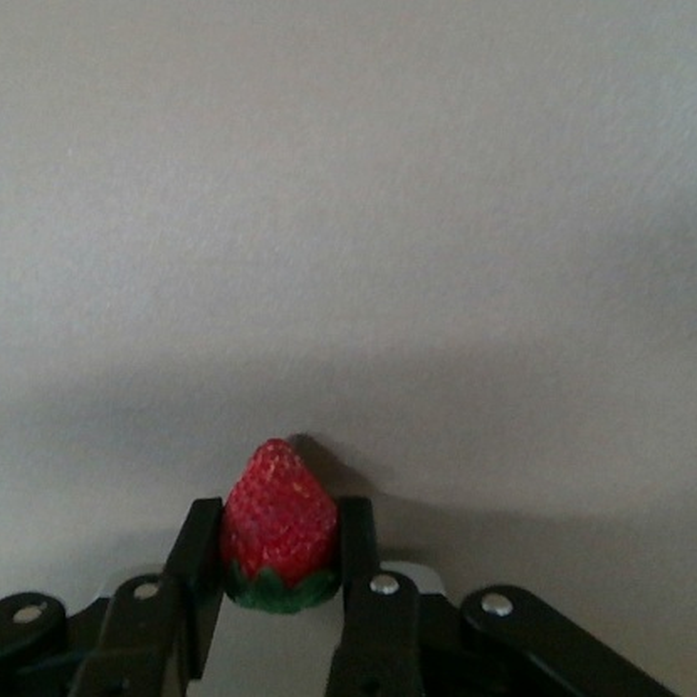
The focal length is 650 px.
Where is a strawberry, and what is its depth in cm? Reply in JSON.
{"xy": [277, 528], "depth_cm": 14.3}
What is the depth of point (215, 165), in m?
0.171
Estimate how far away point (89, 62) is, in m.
0.182
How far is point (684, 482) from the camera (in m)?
0.139
